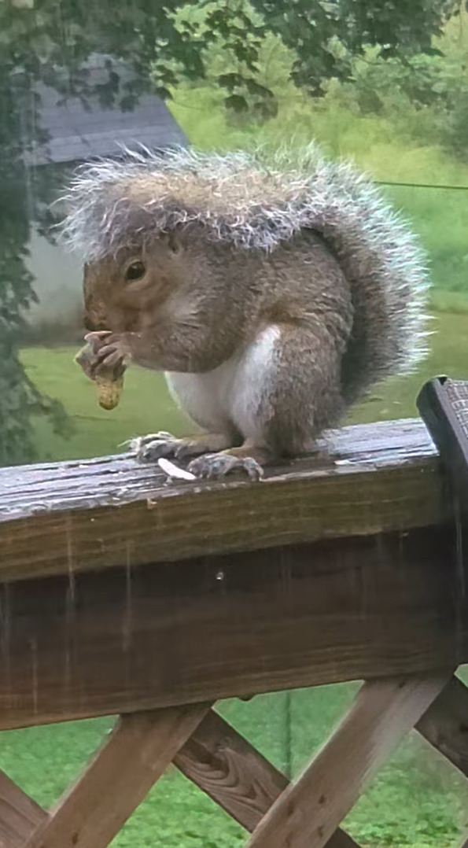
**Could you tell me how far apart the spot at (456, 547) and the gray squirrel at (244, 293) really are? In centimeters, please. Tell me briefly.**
Straight line: 17.6 cm.

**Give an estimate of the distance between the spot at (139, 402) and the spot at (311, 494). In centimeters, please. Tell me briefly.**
About 29.9 cm apart.

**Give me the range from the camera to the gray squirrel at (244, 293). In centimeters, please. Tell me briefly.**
I'd say 91.3 cm.

